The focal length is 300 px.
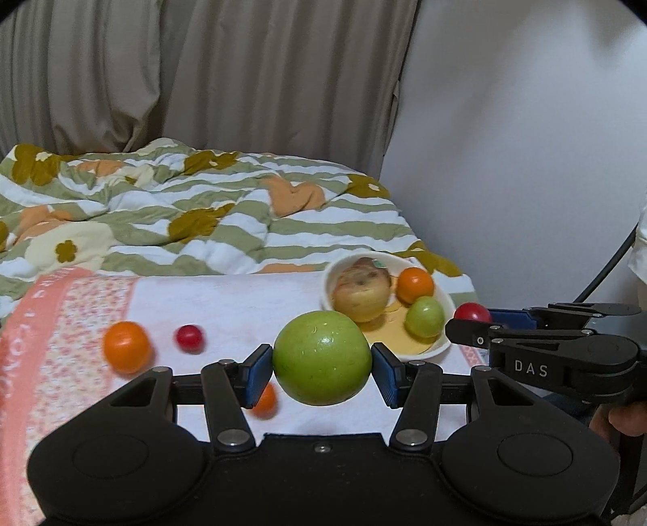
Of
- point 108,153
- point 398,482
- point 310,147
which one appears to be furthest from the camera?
point 310,147

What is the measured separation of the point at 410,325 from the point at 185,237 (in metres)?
0.614

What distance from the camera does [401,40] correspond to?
3.341 ft

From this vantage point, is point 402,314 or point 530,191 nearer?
point 402,314

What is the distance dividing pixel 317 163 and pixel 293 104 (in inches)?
13.03

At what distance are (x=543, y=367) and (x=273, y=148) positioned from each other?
4.865 feet

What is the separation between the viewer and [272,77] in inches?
43.59

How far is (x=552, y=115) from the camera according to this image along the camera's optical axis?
1.774ft

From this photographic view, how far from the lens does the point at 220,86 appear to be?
1.094 meters

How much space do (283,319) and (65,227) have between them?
711mm

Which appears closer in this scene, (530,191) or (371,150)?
(530,191)

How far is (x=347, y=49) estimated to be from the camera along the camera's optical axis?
1.083 meters

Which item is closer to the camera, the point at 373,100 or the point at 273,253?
the point at 273,253

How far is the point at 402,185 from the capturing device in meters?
1.277

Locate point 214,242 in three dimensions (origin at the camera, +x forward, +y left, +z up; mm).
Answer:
(665, 250, 92)

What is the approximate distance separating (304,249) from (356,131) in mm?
936

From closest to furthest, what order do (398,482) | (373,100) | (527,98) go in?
(398,482)
(527,98)
(373,100)

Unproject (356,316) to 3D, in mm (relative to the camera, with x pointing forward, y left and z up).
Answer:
(359, -41, -41)

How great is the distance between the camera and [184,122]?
1.147m

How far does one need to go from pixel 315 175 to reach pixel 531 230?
82.3 centimetres

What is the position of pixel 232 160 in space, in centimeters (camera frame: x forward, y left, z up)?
(112.3, 36.6, 49.3)

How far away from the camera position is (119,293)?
33.9cm

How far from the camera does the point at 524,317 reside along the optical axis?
7.16 inches
